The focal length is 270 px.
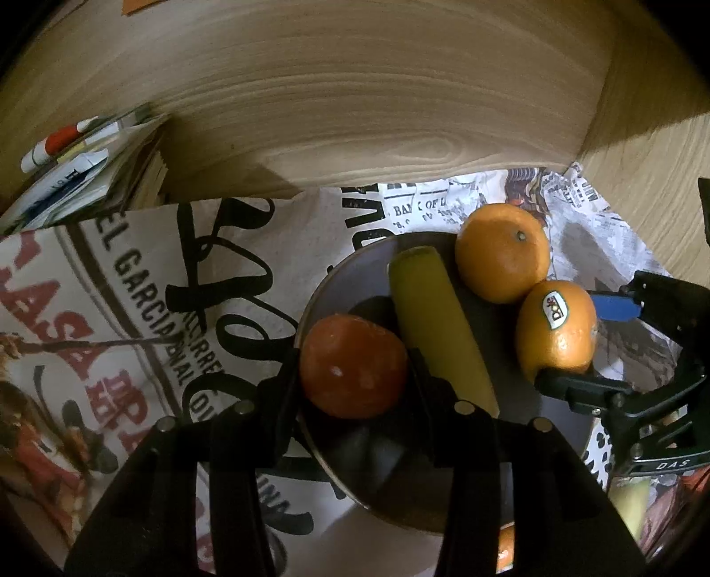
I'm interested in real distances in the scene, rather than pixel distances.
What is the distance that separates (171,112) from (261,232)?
0.110 meters

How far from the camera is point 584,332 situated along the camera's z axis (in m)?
0.102

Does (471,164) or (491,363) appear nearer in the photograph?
(491,363)

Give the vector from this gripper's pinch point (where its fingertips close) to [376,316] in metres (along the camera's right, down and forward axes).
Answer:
(0.013, -0.017, 0.030)

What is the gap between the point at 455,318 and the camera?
131 mm

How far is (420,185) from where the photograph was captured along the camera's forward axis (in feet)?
0.799

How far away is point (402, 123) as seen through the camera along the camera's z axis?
0.643 ft

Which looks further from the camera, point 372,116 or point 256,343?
point 372,116

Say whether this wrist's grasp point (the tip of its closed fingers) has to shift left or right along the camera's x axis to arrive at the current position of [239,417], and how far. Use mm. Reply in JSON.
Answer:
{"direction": "left", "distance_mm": 35}

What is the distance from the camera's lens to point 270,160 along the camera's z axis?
18.4 cm

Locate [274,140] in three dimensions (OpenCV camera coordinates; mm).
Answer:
(-59, -106, 173)

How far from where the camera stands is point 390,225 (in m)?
0.239

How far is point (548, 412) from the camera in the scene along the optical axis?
124 mm

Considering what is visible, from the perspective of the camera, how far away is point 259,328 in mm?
168

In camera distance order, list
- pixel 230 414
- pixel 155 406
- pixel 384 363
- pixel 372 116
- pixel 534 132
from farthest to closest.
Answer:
pixel 534 132 > pixel 372 116 > pixel 155 406 > pixel 384 363 > pixel 230 414

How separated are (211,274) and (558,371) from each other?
18.8cm

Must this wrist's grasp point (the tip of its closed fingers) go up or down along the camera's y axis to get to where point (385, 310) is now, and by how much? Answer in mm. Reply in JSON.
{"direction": "up", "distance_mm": 20}

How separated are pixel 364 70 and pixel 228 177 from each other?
0.129 metres

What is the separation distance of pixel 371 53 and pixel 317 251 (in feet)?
0.517

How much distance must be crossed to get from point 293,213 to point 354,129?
0.084 meters

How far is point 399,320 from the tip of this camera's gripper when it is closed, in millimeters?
33

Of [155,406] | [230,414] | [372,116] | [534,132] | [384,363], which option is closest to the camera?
[230,414]

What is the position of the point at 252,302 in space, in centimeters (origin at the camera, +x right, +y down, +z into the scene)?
(-7.0, 1.1, 17.6)

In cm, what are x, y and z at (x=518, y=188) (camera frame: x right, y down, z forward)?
(20.7, -12.4, 28.6)

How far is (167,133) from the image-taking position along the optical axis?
13.1 cm

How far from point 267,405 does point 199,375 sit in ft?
0.285
